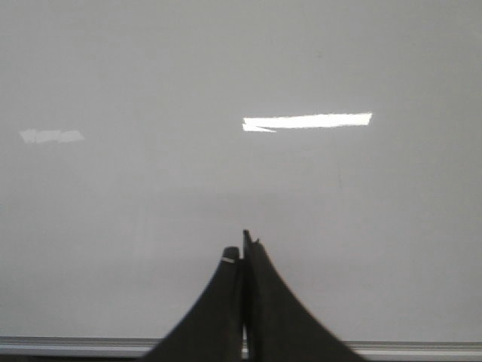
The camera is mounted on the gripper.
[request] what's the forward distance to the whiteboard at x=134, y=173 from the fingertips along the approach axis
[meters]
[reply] Approximately 0.241 meters
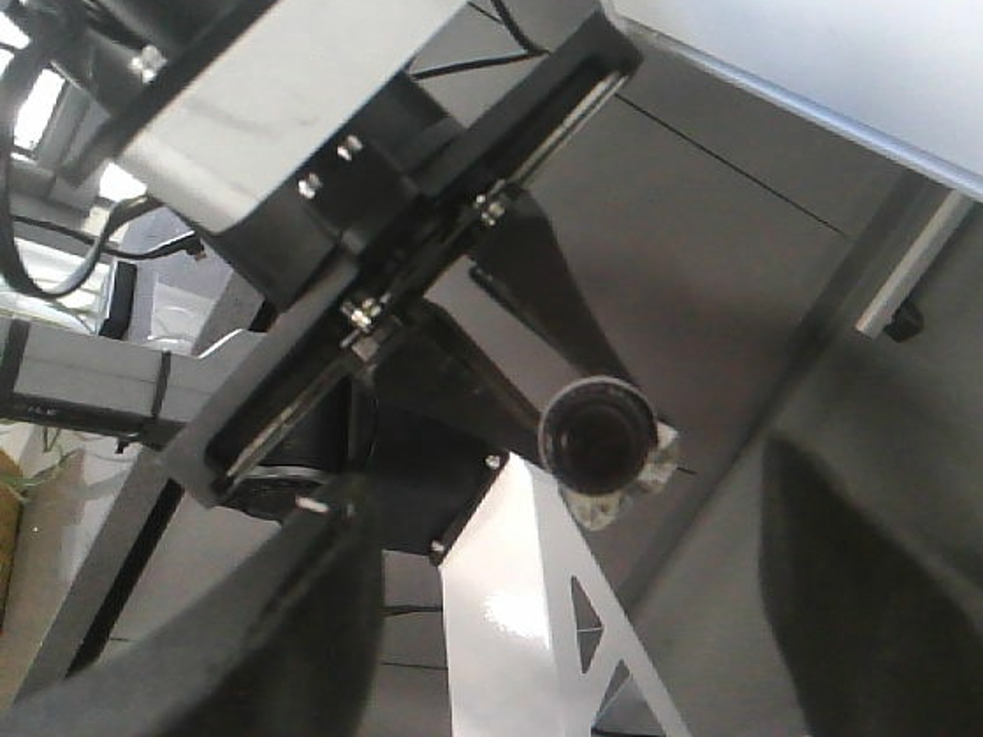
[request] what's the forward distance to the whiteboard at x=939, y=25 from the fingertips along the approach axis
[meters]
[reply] Approximately 0.324 meters
